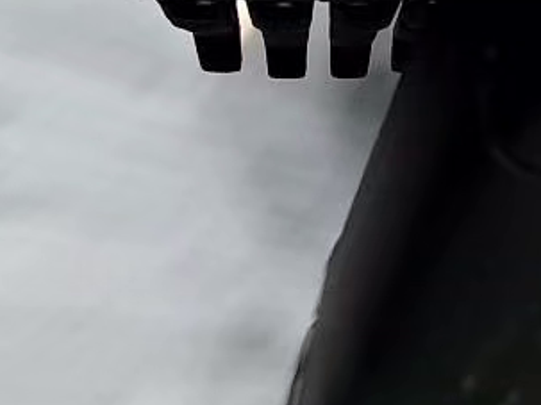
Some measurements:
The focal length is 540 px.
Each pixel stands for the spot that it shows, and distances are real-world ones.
Prompt: Report the point-to-point distance between point x=381, y=141 and point x=236, y=329.
Response: ~27.0 inches

Prompt: How far from point x=181, y=109 is point x=209, y=393?
Response: ~16.9 inches

Prompt: Along the viewing direction, how far away is point x=181, y=109?
Response: ~34.7 inches

Prompt: From this vantage point, how far off is point x=236, y=329?
Response: ~28.7 inches

